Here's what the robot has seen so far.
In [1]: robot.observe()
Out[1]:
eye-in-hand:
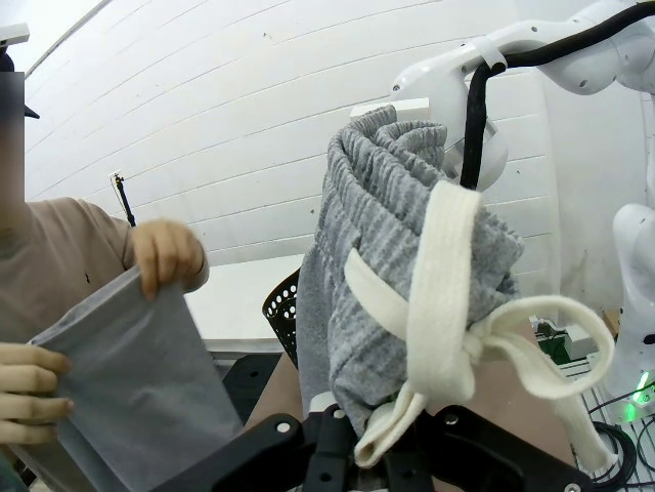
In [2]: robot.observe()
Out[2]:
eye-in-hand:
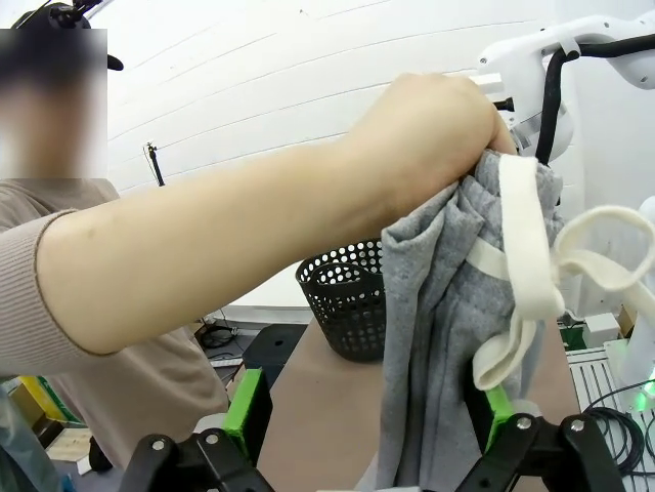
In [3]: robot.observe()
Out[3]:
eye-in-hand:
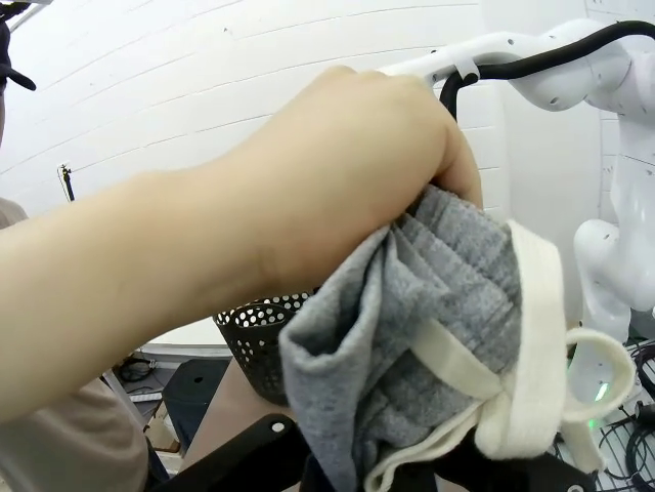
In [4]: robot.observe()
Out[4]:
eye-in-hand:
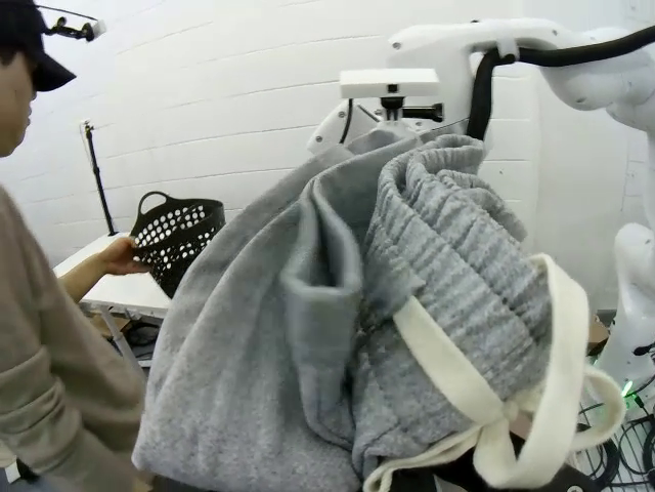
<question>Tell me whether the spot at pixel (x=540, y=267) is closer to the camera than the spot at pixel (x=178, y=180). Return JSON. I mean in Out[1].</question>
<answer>{"estimate": true}</answer>
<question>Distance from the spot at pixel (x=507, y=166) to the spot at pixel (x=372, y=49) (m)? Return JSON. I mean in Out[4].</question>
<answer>{"estimate_m": 0.80}</answer>
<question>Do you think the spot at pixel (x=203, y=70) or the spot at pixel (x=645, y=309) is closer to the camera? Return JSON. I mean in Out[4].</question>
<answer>{"estimate": "spot at pixel (x=645, y=309)"}</answer>
